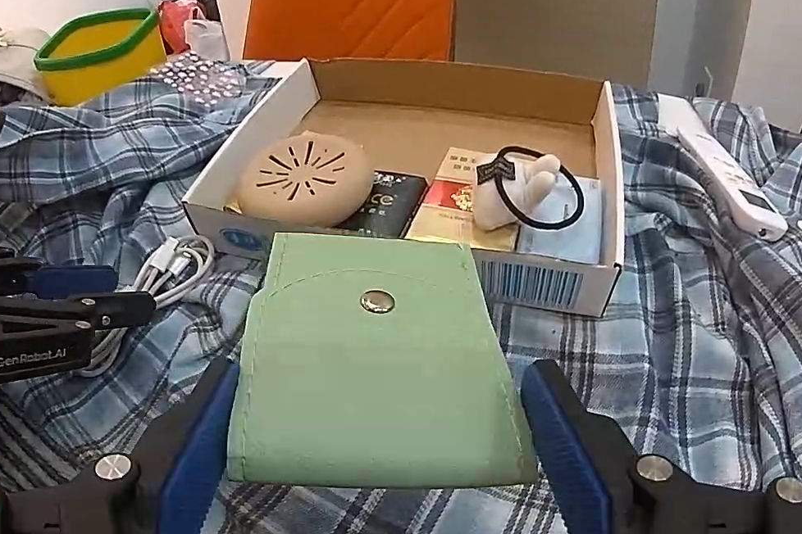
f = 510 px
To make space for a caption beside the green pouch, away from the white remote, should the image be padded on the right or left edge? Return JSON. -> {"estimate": "left"}
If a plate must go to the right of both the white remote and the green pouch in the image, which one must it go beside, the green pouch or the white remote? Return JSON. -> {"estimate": "the white remote"}
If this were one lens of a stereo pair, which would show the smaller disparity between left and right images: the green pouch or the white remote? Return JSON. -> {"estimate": "the white remote"}
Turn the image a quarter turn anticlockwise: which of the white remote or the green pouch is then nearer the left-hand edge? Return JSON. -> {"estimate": "the white remote"}
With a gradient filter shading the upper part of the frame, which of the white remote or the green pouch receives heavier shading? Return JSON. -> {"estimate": "the white remote"}
